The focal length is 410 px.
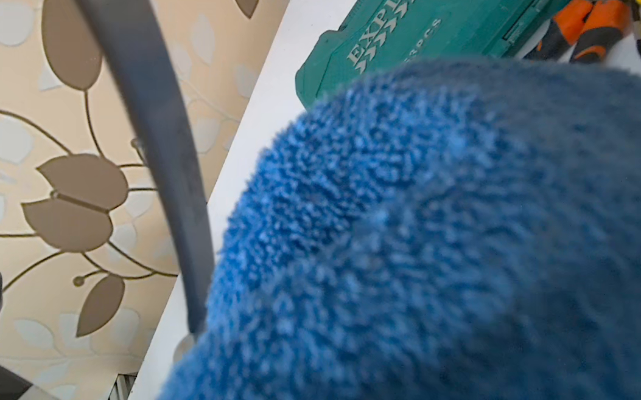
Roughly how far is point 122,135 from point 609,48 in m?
0.625

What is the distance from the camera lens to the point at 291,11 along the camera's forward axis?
656 millimetres

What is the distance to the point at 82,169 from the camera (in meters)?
0.617

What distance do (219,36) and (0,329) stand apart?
1.895ft

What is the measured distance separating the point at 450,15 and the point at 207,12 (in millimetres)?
491

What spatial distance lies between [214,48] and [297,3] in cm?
16.0

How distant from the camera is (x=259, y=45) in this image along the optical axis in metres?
0.726

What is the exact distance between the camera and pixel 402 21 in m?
0.339

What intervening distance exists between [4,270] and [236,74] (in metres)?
0.485

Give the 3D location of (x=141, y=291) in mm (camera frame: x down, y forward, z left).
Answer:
(154, 723, 328)

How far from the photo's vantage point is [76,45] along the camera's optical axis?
57.0 cm

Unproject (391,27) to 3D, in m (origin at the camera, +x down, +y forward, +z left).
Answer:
(-0.138, 0.348, -0.058)

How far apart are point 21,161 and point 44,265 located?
16.4 centimetres

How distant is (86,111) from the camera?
601 mm

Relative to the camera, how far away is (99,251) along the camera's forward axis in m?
0.664

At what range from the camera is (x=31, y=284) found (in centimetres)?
61.9

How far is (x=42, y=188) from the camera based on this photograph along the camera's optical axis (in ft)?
1.942

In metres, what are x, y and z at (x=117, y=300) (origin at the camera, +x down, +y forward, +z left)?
(0.166, 0.702, 0.364)
